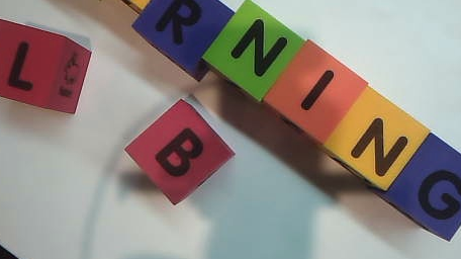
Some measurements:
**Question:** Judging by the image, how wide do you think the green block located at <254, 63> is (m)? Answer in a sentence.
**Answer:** It's about 0.048 metres across.

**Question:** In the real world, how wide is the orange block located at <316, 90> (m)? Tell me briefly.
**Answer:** The orange block located at <316, 90>: about 0.049 metres.

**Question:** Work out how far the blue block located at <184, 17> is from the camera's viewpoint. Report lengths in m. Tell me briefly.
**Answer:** Approximately 0.307 metres.

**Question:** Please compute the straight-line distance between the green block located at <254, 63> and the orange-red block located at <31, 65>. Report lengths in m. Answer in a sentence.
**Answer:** I get 0.148 metres.

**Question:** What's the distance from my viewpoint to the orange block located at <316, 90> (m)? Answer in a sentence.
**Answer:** It's about 0.303 metres away.

